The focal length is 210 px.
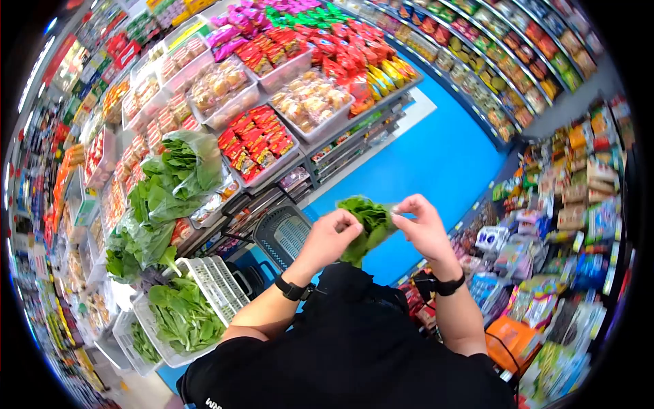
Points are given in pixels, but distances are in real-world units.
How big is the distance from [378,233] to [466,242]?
4.231ft

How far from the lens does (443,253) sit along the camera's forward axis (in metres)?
0.324

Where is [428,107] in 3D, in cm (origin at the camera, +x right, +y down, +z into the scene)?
(108.9, -90.0, 179.3)

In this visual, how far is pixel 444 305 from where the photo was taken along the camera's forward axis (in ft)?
1.060

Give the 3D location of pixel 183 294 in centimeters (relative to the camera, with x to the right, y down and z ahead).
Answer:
(-63.0, 44.7, 71.8)

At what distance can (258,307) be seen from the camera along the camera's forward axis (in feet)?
1.252

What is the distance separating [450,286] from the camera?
321 mm

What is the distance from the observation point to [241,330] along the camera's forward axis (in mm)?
329

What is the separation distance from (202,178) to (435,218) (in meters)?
0.734

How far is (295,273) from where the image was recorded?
15.06 inches

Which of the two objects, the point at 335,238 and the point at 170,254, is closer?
the point at 335,238

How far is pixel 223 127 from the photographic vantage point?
0.843 metres

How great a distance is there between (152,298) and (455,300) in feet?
3.735

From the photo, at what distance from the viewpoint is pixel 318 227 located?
1.330 feet

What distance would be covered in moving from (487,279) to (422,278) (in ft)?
2.778

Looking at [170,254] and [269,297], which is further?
[170,254]

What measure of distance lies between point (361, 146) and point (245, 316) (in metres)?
1.345

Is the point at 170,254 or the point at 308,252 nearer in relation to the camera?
the point at 308,252

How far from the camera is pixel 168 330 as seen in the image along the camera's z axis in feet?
2.288

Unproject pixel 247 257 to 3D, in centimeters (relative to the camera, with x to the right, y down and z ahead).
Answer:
(-64.9, 53.1, 168.9)

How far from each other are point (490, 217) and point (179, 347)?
7.789 ft
